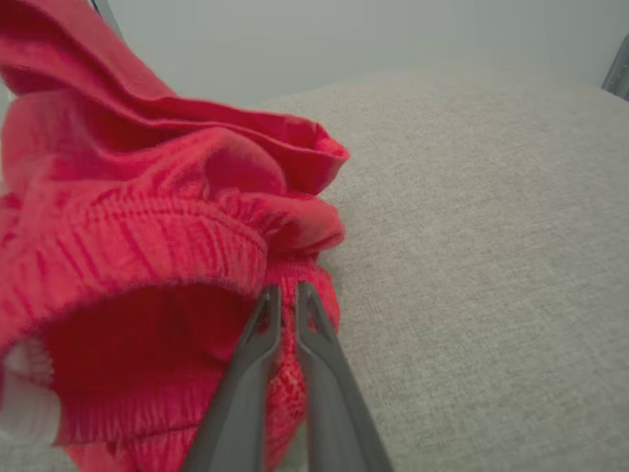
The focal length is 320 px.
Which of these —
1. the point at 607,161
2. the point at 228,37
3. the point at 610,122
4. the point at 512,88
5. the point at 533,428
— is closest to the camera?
the point at 533,428

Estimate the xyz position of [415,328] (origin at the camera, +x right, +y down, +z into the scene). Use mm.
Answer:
(40, 37, 132)

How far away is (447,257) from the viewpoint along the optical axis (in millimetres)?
155

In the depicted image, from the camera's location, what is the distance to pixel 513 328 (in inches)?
5.10

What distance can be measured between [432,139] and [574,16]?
2.243 ft

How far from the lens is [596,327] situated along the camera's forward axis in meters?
0.128

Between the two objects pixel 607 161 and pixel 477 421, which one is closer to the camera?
pixel 477 421

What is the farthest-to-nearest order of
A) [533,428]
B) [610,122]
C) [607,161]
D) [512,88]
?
[512,88]
[610,122]
[607,161]
[533,428]

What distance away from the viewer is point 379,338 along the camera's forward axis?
13.0 cm

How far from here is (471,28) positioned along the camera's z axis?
2.079 ft

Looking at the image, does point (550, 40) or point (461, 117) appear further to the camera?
point (550, 40)

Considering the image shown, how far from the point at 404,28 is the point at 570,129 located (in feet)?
1.570

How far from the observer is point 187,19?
516 mm

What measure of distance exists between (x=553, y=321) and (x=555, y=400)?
32 mm

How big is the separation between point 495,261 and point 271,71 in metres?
0.566

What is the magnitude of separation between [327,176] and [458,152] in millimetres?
125

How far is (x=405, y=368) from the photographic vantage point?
0.121 meters

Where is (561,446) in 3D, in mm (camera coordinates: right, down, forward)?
(78, 66, 102)

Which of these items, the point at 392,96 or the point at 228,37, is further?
the point at 228,37

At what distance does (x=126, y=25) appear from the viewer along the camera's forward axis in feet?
1.627

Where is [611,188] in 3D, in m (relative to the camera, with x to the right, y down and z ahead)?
(0.155, -0.025, 0.182)

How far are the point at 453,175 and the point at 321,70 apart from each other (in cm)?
50.3

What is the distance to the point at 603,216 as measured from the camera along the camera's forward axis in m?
0.168
